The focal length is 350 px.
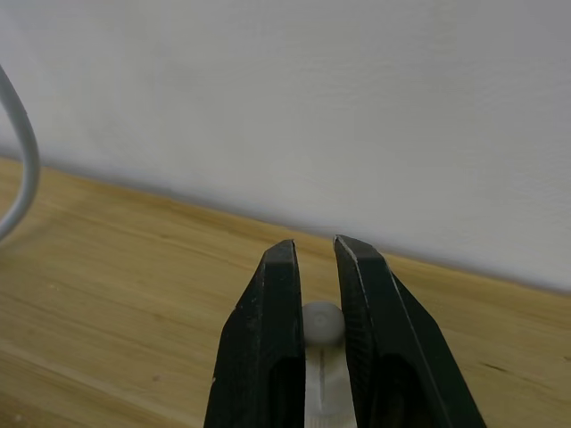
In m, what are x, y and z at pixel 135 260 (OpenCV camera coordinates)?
(-0.072, 0.022, 0.167)

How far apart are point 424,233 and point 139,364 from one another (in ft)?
0.44

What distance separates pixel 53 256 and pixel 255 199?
0.339 feet

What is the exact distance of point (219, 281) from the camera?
15.9cm

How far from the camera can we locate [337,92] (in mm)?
131

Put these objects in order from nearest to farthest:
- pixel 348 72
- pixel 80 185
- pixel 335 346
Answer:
pixel 335 346 < pixel 348 72 < pixel 80 185

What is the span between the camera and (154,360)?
13.5cm

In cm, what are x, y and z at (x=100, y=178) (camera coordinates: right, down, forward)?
(-11.7, -2.3, 21.9)

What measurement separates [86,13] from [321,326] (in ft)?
0.49

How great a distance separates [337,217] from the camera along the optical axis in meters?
0.18

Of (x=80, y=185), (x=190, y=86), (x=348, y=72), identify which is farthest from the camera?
(x=80, y=185)

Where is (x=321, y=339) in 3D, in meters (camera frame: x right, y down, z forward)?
(0.008, 0.028, 0.078)

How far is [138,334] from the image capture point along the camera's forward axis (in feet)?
0.47

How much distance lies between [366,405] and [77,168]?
22.5 cm

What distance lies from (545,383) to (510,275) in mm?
48

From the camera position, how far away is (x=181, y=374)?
13.2 cm

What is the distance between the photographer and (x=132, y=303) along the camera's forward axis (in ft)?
0.50

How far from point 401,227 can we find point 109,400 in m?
0.14

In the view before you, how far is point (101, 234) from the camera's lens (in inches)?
7.03

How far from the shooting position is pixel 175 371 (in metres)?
0.13

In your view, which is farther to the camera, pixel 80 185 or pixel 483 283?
pixel 80 185

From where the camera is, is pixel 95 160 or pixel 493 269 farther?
pixel 95 160

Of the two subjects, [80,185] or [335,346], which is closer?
[335,346]
